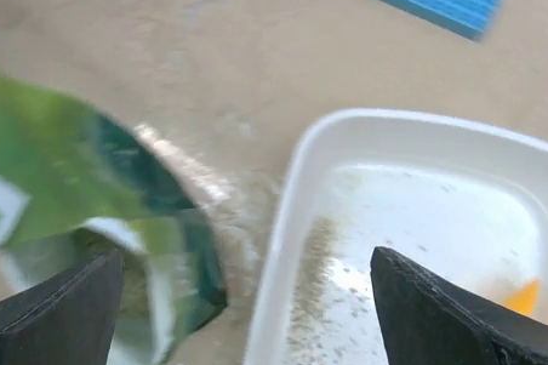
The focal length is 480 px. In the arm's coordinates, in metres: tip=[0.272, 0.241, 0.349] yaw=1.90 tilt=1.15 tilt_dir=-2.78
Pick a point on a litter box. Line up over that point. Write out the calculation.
Litter box: pixel (492, 206)
Where the gripper would land: (273, 308)
Offset right in the picture ≈ 0.221 m
Offset up in the picture ≈ 0.100 m
Picture right, in the arm's axes = (cos(yaw), sin(yaw)) = (cos(1.90), sin(1.90)) = (-0.323, 0.946)
Picture up, in the arm's axes = (-sin(yaw), cos(yaw)) = (-0.946, -0.323)
Move = offset right · picture right + offset up · picture up = 0.221 · (-0.323, 0.946) + 0.100 · (-0.946, -0.323) = (-0.166, 0.177) m
Target = tip + move = (0.272, 0.241) + (-0.166, 0.177) = (0.106, 0.418) m
Length of the move = √((-0.166)² + 0.177²) = 0.243 m
Lined up before the move (within 0.02 m)? 0.243 ≥ 0.02, so no
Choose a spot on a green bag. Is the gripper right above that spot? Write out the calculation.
Green bag: pixel (40, 178)
Where the gripper would land: (273, 308)
Offset right in the picture ≈ -0.113 m
Offset up in the picture ≈ 0.056 m
Picture right, in the arm's axes = (cos(yaw), sin(yaw)) = (cos(1.90), sin(1.90)) = (-0.323, 0.946)
Picture up, in the arm's axes = (-sin(yaw), cos(yaw)) = (-0.946, -0.323)
Move = offset right · picture right + offset up · picture up = -0.113 · (-0.323, 0.946) + 0.056 · (-0.946, -0.323) = (-0.016, -0.125) m
Target = tip + move = (0.272, 0.241) + (-0.016, -0.125) = (0.256, 0.116) m
Length of the move = √((-0.016)² + (-0.125)²) = 0.126 m
Lined up (within 0.02 m)? 0.126 ≥ 0.02, so no
